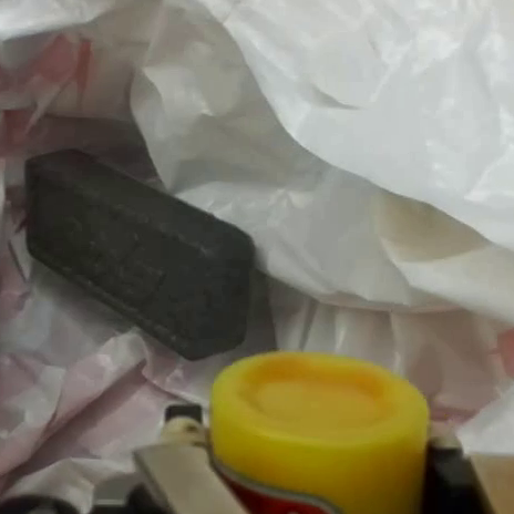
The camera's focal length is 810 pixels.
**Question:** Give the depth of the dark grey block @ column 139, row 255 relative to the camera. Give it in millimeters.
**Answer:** 331 mm

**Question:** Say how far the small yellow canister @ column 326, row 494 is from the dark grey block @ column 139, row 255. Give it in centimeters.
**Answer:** 21.1 cm

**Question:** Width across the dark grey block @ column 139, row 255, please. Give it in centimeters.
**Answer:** 5.6 cm

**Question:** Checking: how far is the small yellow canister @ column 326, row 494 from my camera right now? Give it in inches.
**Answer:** 5.2 in

